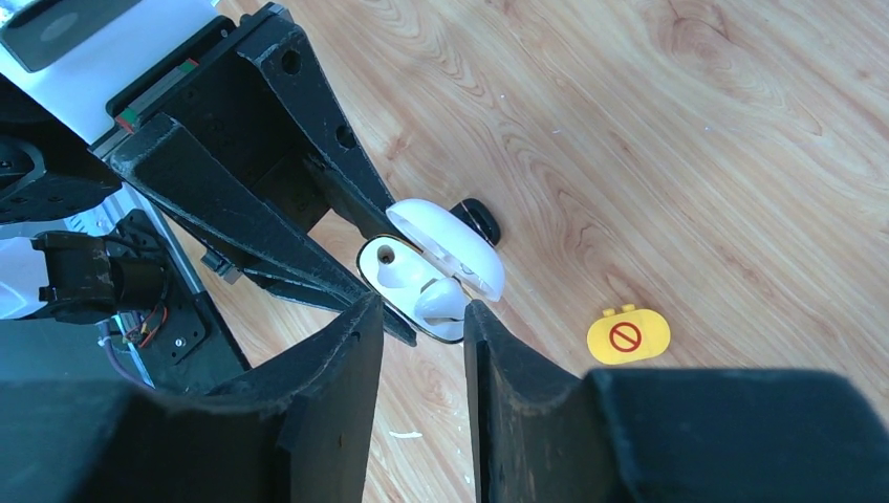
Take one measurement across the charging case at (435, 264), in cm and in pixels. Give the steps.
Physical size ≈ 4.1 cm
Endpoints: (398, 311), (466, 225)
Apparent size = √((466 - 398)² + (311 - 225)²) = 110 px
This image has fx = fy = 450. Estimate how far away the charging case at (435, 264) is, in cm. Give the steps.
Depth = focal length × physical size / apparent size = 450 × 4.1 / 110 = 16.8 cm
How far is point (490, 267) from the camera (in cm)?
15.8
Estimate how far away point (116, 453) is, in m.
0.033
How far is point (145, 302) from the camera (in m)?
0.513
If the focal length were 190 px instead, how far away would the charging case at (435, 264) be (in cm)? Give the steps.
Depth = focal length × physical size / apparent size = 190 × 4.1 / 110 = 7.1 cm
